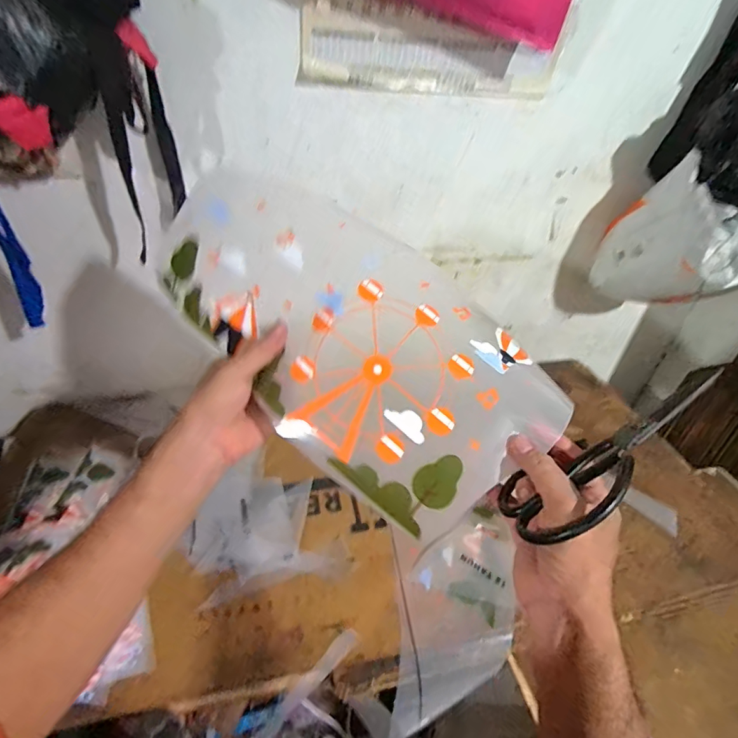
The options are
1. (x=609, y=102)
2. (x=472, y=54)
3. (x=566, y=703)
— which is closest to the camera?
(x=566, y=703)

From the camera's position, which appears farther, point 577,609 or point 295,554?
point 295,554

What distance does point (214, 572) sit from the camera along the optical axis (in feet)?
2.37

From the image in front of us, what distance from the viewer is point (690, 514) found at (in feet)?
2.78

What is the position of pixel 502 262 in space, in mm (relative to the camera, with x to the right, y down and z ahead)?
(297, -238, 1031)

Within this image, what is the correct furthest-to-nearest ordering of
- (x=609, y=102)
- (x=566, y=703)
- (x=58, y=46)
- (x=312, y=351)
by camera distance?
1. (x=609, y=102)
2. (x=58, y=46)
3. (x=312, y=351)
4. (x=566, y=703)

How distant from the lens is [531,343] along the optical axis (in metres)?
1.19

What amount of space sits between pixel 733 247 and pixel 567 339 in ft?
1.53

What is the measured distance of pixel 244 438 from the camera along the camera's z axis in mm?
403

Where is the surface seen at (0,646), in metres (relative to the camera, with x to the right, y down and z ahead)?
(-0.241, 0.182, 0.303)

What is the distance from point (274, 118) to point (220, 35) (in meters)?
0.13

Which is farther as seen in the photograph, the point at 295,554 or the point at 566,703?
the point at 295,554

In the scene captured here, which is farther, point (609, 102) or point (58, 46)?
point (609, 102)

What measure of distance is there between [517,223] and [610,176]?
0.665ft

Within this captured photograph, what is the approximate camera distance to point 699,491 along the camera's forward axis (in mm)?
866

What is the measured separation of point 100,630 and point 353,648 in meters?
0.40

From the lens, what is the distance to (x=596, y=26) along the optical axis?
0.76 meters

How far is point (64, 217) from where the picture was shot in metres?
0.80

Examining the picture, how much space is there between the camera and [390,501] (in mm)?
365

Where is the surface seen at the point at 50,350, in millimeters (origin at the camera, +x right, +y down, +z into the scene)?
(-663, -39, 960)

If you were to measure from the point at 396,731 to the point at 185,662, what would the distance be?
310 mm

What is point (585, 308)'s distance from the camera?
117.5 cm

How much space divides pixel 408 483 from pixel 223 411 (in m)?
0.17
